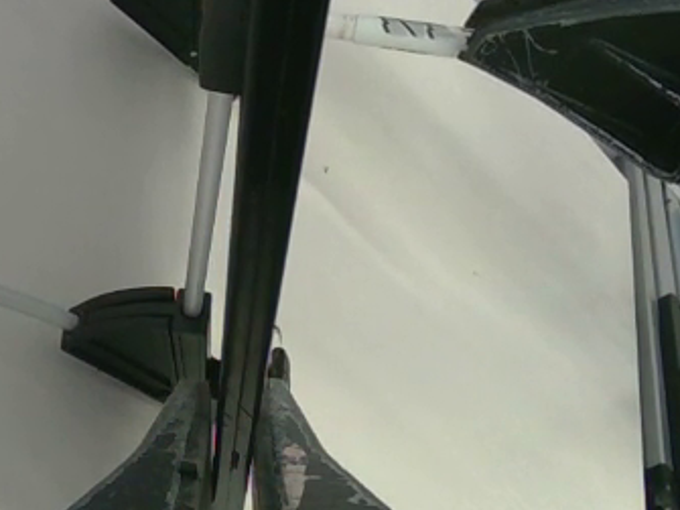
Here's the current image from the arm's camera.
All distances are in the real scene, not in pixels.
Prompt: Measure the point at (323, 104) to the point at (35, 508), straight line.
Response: It's about 26.7 cm.

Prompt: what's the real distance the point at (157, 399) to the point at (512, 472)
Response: 19.0 cm

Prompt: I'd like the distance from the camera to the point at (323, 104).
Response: It's about 43.0 cm away.

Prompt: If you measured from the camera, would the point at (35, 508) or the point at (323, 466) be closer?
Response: The point at (323, 466) is closer.

